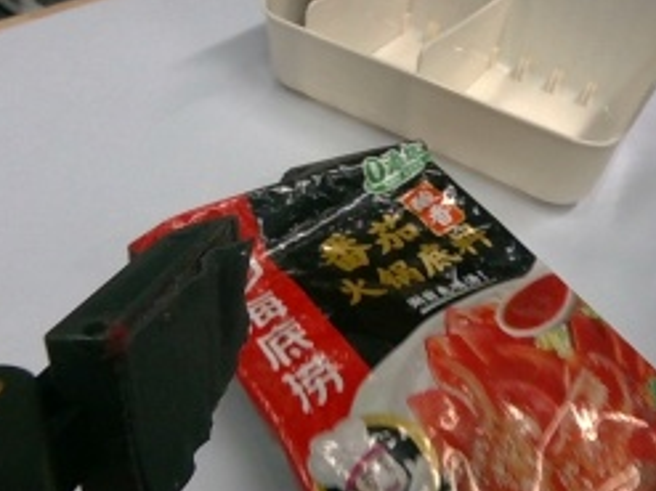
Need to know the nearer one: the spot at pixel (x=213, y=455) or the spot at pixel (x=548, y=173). spot at pixel (x=213, y=455)
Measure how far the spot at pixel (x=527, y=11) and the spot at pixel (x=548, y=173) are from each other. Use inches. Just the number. 5.7
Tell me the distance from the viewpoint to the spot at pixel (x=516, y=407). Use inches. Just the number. 7.1
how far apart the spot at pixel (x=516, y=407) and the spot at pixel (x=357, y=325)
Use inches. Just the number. 2.6
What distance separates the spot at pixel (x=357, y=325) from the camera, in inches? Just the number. 8.6
